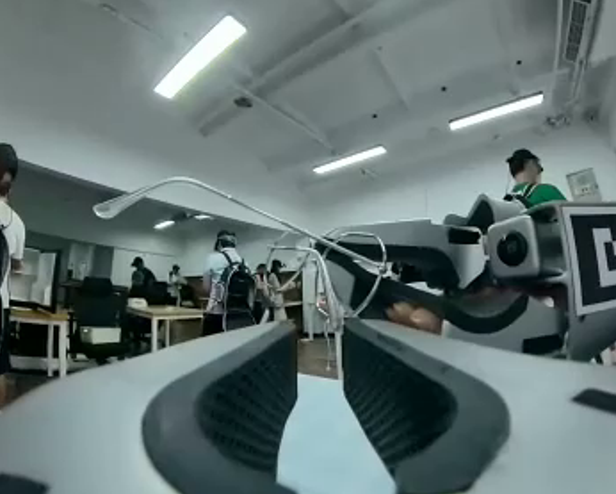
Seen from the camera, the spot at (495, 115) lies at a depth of 2.72 meters.
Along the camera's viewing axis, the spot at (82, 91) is 2.27 meters out.
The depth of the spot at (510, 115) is 3.36 meters.
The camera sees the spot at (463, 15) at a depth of 1.94 meters.
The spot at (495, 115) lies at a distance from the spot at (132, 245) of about 7.26 meters.
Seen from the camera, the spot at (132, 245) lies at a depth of 5.65 meters.
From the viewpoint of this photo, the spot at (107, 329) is 2.16 meters away.
